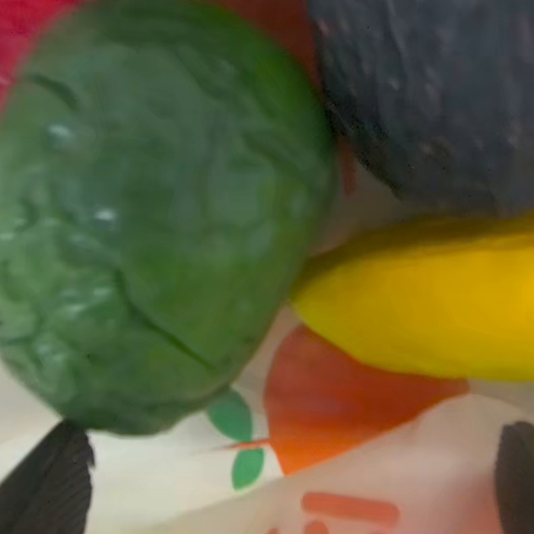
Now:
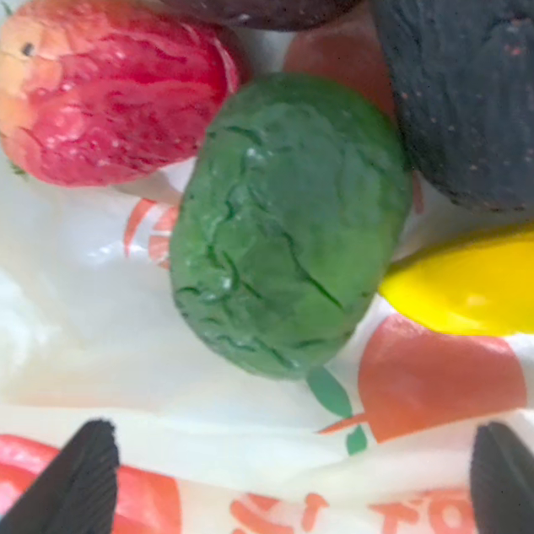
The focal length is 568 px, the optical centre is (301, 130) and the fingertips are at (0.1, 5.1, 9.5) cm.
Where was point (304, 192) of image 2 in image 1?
[141, 197]
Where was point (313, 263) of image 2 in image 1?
[156, 306]
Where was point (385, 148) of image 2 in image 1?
[290, 122]
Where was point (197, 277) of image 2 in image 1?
out of view
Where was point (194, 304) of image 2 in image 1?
out of view
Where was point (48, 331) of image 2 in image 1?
out of view
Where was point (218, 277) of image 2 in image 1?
[15, 310]
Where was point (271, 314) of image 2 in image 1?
[96, 369]
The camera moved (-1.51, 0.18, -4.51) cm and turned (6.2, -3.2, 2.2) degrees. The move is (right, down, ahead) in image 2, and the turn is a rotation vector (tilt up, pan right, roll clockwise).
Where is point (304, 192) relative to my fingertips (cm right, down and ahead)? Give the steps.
In image 1: (141, 197)
Lens distortion: small
With the camera's turn undone = (141, 197) rotated by (-6.2, 3.2, -2.2) degrees = (176, 265)
Parallax in x = 176 - 304 = -128 px
Pixels from centre = 176 - 301 = -125 px
Depth = (focal length * move right - pixels from centre * move ahead) / parallax = (568 * (-1.51) - (-125) * (-4.51)) / (-128) = (-857.68 - 563.75) / (-128) = -1421.43 / (-128) = 11.1 cm
Right of the camera = (x - centre x) * depth / focal length = (304 - 301) * 11.1 / 568 = 0.1 cm
Down from the camera = (y - centre y) * depth / focal length = (192 - 130) * 11.1 / 568 = 1.2 cm
Offset = (right, down, depth) - fingertips = (0.1, 1.2, 11.1) - (0.1, 5.1, 9.5) = (0.0, -3.9, 1.6) cm
Between the fingers? no
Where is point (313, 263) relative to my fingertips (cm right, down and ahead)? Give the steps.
In image 1: (156, 306)
Lens distortion: small
With the camera's turn undone = (156, 306) rotated by (-6.2, 3.2, -2.2) degrees = (192, 378)
Parallax in x = 192 - 313 = -121 px
Pixels from centre = 192 - 301 = -109 px
Depth = (focal length * move right - pixels from centre * move ahead) / parallax = (568 * (-1.51) - (-109) * (-4.51)) / (-121) = (-857.68 - 491.59) / (-121) = -1349.27 / (-121) = 11.2 cm
Right of the camera ~ 0.2 cm
Down from the camera ~ 2.4 cm
Offset = (right, down, depth) - fingertips = (0.2, 2.4, 11.2) - (0.1, 5.1, 9.5) = (0.1, -2.7, 1.7) cm
Between the fingers? no
